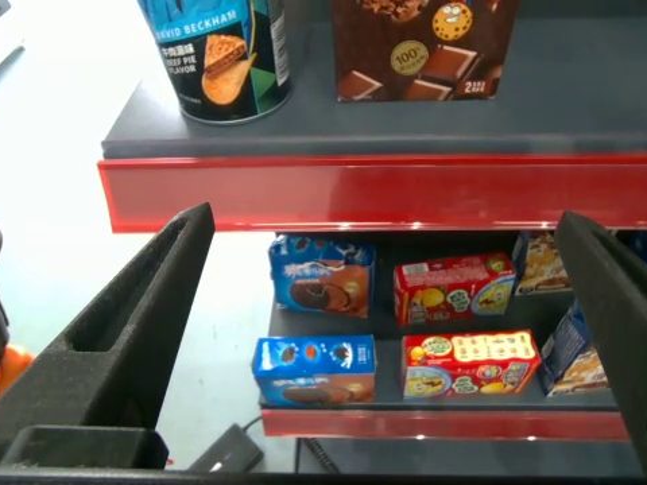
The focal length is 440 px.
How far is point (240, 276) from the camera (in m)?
1.262
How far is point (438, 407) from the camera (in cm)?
52.7
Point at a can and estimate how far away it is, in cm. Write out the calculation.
Position in the image: (219, 35)
Edges: (165, 61), (287, 61)
Span in the image = 287 − 165 = 122 px
Physical span ≈ 6.2 cm
Depth = focal length × physical span ÷ span in the image = 440 × 6.2 ÷ 122 = 22.4 cm
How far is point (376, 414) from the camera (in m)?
0.530
